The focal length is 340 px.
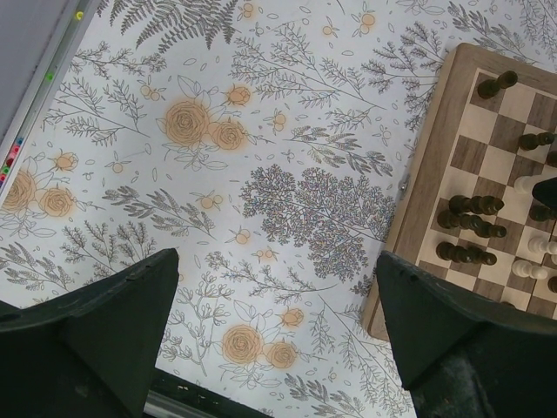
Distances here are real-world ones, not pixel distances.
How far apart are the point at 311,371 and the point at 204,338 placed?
11.2 cm

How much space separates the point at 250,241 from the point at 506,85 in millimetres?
265

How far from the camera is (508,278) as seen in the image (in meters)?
0.323

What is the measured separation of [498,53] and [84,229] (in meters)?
0.422

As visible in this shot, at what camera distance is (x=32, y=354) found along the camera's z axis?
0.202 feet

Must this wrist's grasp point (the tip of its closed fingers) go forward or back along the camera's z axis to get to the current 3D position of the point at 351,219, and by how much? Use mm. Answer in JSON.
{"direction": "forward", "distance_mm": 186}

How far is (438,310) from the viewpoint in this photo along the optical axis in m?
0.090

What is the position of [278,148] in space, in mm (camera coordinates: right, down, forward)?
(-1, -61, 328)

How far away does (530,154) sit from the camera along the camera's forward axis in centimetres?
32.0

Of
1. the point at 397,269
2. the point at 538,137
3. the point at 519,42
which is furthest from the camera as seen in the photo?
the point at 519,42

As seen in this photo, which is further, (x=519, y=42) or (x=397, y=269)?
(x=519, y=42)

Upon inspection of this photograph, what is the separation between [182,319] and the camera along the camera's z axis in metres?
0.327

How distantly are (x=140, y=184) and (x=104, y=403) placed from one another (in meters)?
0.259

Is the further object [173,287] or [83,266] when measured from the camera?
[83,266]

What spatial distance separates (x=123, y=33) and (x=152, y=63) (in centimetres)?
3.8

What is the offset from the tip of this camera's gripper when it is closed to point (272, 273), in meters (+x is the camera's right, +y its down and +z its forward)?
(-0.005, 0.040, 0.182)

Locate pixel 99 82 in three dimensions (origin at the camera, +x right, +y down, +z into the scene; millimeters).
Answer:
(-168, -121, 313)

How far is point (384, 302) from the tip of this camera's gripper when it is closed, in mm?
49

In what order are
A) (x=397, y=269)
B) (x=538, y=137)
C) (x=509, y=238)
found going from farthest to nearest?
(x=509, y=238) → (x=538, y=137) → (x=397, y=269)

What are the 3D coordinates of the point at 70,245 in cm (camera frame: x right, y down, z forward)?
(-19.7, 3.1, 31.7)

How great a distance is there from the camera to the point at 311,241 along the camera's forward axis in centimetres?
33.3

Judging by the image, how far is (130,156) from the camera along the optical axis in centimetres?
31.8

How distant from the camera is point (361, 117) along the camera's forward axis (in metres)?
0.332

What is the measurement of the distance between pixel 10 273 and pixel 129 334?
0.978ft

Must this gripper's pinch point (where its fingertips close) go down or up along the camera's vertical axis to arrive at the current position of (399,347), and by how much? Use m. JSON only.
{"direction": "down", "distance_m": 0.029}

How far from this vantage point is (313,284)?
335mm

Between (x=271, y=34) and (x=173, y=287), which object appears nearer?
(x=173, y=287)
